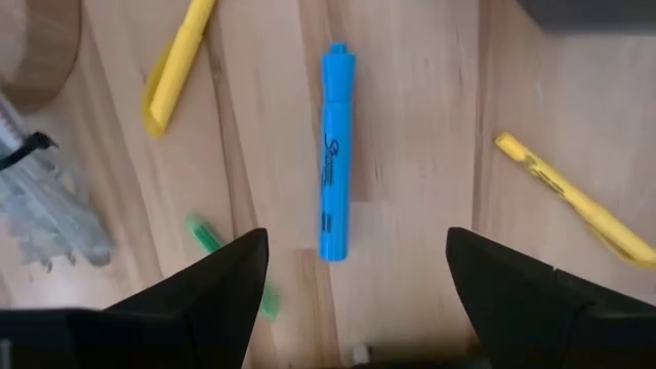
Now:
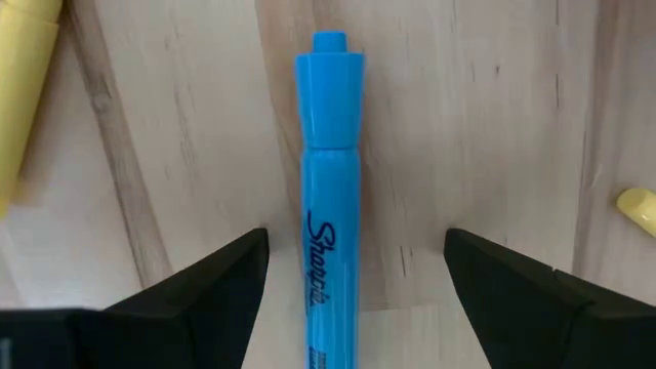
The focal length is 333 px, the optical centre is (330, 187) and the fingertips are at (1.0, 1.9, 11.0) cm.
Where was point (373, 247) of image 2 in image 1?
[359, 164]
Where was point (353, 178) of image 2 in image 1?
[349, 118]
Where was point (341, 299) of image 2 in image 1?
[340, 185]
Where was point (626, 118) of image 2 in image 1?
[498, 94]
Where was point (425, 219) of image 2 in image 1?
[388, 147]
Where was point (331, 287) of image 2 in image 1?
[335, 178]
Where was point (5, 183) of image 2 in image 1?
[163, 122]
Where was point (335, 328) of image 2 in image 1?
[337, 201]
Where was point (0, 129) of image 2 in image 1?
[169, 91]
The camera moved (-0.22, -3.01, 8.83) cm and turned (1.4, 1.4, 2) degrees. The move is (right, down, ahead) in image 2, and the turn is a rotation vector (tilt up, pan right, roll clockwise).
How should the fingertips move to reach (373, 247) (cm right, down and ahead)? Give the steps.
Same point in image 1: (359, 164)
Lens distortion: small
Without the rotation = (359, 164) rotated by (-1.4, -1.4, -2) degrees = (350, 171)
Shift in y = 171 - 247 = -76 px
Pixels from centre = 171 - 187 = -16 px
Depth = (focal length × move down - pixels from centre × move ahead) / shift = (333 × (-3.01) - (-16) × 8.83) / (-76) = (-1002.33 - (-141.28)) / (-76) = -861.05 / (-76) = 11.3 cm
Right of the camera = (x - centre x) × depth / focal length = (373 - 330) × 11.3 / 333 = 1.5 cm
Down from the camera = (y - centre y) × depth / focal length = (247 - 187) × 11.3 / 333 = 2.0 cm
From the fingertips = (right, down, depth) - fingertips = (1.5, 2.0, 11.3) - (1.0, 1.9, 11.0) = (0.5, 0.1, 0.3) cm
Would the fingertips close on that exact spot? yes
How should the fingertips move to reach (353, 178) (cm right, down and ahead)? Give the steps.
Same point in image 1: (349, 118)
Lens distortion: small
Without the rotation = (349, 118) rotated by (-1.4, -1.4, -2) degrees = (339, 126)
Shift in y = 126 - 178 = -52 px
Pixels from centre = 126 - 187 = -61 px
Depth = (focal length × move down - pixels from centre × move ahead) / shift = (333 × (-3.01) - (-61) × 8.83) / (-52) = (-1002.33 - (-538.63)) / (-52) = -463.7 / (-52) = 8.9 cm
Right of the camera = (x - centre x) × depth / focal length = (353 - 330) × 8.9 / 333 = 0.6 cm
Down from the camera = (y - centre y) × depth / focal length = (178 - 187) × 8.9 / 333 = -0.2 cm
From the fingertips = (right, down, depth) - fingertips = (0.6, -0.2, 8.9) - (1.0, 1.9, 11.0) = (-0.4, -2.1, -2.1) cm
Would the fingertips close on that exact spot? no
